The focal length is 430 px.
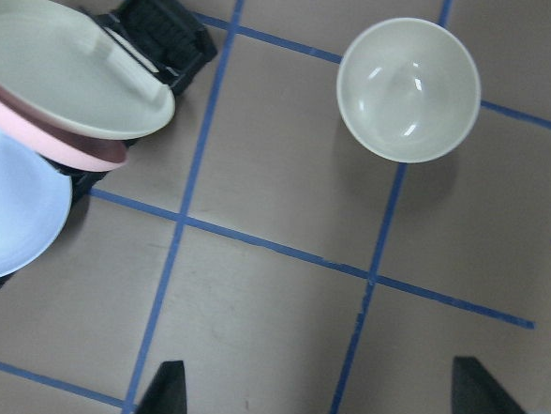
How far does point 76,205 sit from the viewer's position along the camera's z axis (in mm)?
526

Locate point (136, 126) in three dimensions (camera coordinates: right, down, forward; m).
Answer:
(-0.140, -0.081, 0.442)

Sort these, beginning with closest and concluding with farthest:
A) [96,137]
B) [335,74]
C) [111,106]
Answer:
[96,137] → [111,106] → [335,74]

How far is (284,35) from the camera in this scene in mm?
524

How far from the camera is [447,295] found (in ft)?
1.73

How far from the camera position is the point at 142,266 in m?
0.53

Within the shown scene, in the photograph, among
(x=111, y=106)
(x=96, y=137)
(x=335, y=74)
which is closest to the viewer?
(x=96, y=137)

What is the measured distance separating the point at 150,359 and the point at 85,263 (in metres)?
0.14

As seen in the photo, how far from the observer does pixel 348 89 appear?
1.581 feet

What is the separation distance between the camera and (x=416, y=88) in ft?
1.68

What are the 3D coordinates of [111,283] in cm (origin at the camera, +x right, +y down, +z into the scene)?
(-19.7, 9.3, 52.7)

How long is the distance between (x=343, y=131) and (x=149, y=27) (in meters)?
0.26

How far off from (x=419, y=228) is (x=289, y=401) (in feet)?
0.86

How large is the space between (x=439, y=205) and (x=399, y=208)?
0.05 m

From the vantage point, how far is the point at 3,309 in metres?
0.53

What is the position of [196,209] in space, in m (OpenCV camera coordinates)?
(-0.096, 0.003, 0.526)

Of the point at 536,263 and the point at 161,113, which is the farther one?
the point at 536,263

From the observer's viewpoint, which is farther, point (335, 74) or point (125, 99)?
point (335, 74)

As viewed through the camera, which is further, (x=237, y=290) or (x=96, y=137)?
(x=237, y=290)

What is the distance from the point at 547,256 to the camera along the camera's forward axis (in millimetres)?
525

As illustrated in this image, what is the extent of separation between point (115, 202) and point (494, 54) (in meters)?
0.49

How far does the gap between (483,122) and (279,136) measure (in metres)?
0.25

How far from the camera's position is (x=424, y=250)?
52.6 centimetres
